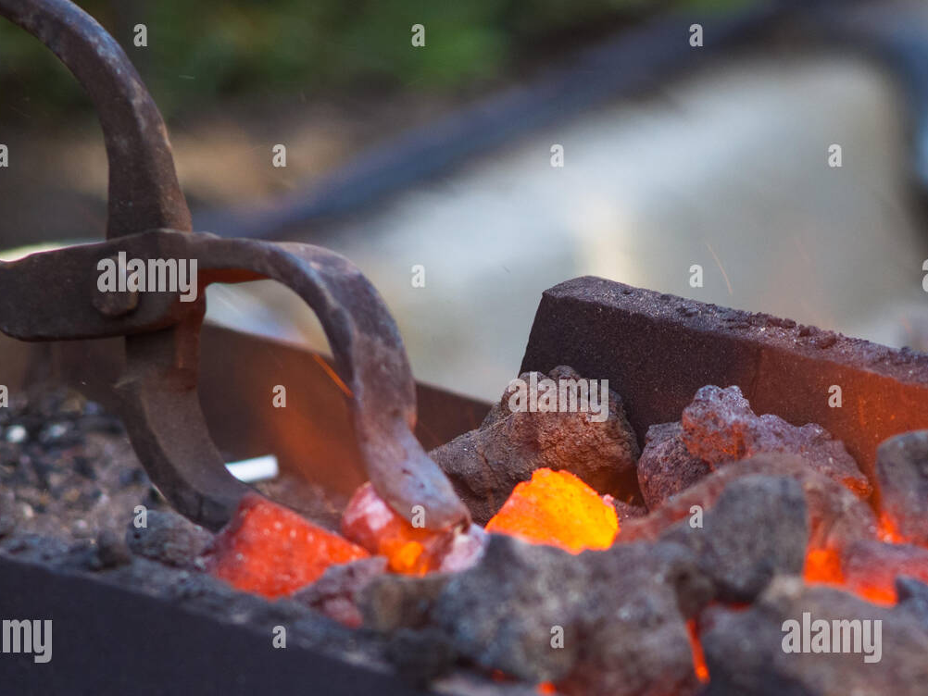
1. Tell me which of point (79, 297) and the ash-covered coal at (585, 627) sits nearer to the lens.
The ash-covered coal at (585, 627), I think.
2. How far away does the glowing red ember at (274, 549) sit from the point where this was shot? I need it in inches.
Roughly 20.8 in from the viewpoint.
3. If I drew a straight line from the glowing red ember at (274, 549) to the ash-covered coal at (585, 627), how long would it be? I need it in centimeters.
Close to 10.0 cm.
